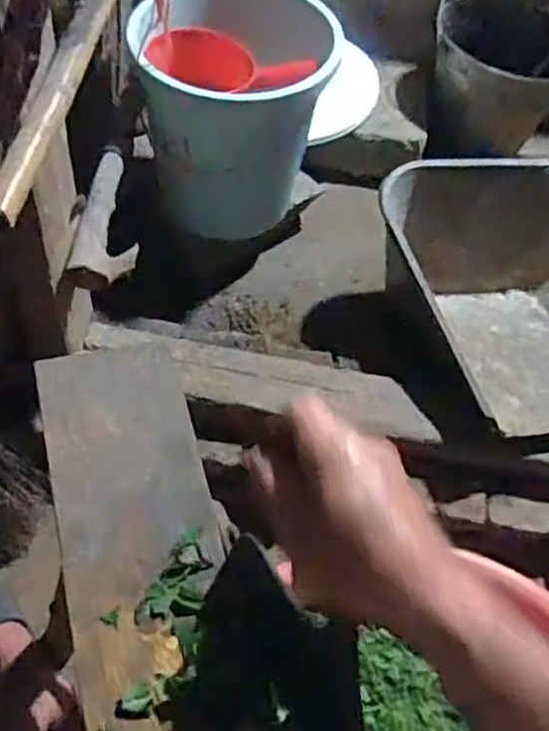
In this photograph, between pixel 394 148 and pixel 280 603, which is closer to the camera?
pixel 280 603

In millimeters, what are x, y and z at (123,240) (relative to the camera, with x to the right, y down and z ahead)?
(-250, -207, 1161)

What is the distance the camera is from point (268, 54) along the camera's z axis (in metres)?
1.15

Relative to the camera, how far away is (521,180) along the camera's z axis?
1357 mm

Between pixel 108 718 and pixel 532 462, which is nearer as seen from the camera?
pixel 108 718

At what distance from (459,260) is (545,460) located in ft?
1.60

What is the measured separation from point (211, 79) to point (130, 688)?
95.4cm

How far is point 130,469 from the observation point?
652 mm

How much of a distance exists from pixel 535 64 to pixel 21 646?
1.57 metres

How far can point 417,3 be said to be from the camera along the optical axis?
1.66m

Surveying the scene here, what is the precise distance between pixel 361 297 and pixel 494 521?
0.49 m

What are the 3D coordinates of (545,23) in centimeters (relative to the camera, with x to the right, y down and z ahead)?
(59.0, -75.1, 162.0)

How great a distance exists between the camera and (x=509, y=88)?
1584mm

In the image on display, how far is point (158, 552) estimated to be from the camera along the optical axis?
0.61 meters

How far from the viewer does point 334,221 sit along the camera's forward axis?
141.0 centimetres

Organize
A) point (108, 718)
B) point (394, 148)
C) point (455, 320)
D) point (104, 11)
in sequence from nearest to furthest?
point (108, 718)
point (104, 11)
point (455, 320)
point (394, 148)

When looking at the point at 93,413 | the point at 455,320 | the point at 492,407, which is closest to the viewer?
the point at 93,413

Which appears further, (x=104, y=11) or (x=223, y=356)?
(x=223, y=356)

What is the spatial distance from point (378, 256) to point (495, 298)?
23.3cm

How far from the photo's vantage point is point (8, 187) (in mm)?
620

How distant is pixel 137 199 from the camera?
117.0 centimetres

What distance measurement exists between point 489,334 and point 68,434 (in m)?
0.84

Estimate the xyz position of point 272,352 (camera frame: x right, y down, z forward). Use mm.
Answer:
(-6, -22, 1165)
